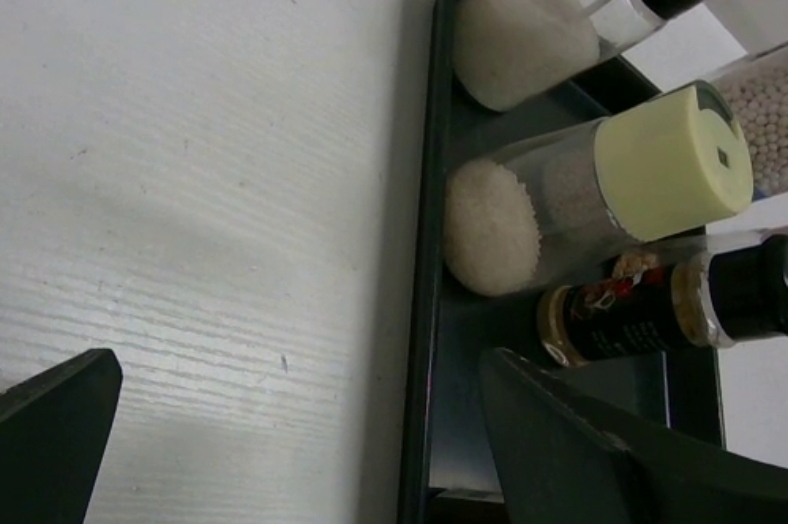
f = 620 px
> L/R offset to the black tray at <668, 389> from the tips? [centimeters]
22 cm to the right.
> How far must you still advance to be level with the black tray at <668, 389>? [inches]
~4 in.
